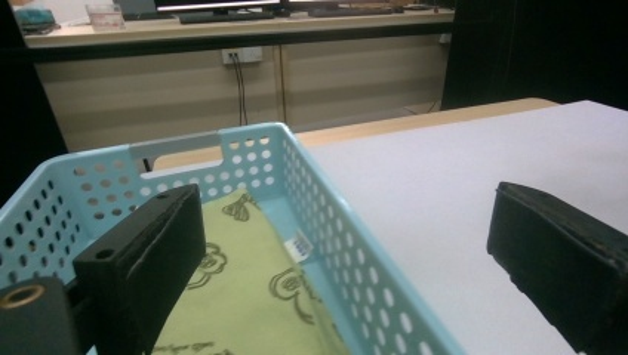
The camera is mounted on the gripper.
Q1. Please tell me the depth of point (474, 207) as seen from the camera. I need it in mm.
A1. Estimated at 337 mm.

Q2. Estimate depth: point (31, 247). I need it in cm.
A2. 23 cm from the camera.

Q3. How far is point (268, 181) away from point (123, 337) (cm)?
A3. The distance is about 29 cm.

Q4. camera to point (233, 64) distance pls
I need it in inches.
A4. The camera is 53 in from point (233, 64).

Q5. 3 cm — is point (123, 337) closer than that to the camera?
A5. No.

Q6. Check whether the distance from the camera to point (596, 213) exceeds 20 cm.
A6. Yes.

